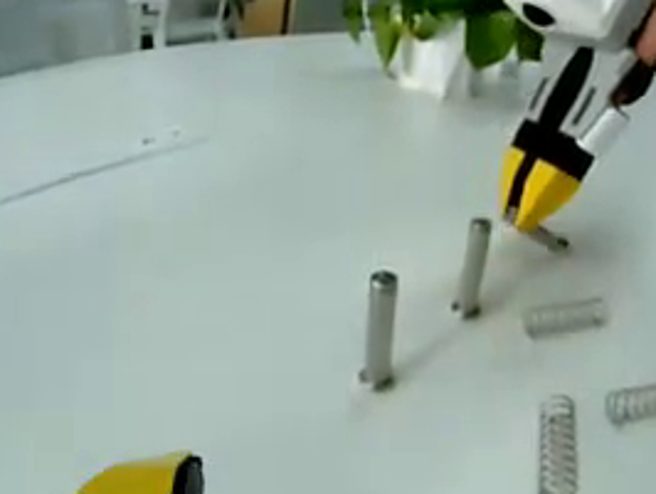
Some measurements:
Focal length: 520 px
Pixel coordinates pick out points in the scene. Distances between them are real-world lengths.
The Euclidean distance from the point at x=351, y=109 to the point at x=85, y=65 measures 59.8 centimetres.
The straight-line distance between the point at x=339, y=104 and the point at x=366, y=149 is 17.8 centimetres.
Measured point to point, the point at x=60, y=386 and the point at x=644, y=282 are 37.3 centimetres apart.
The photo places the point at x=366, y=149 at a depth of 53.0 centimetres.
The photo places the point at x=543, y=366 at a depth of 25.0 centimetres.
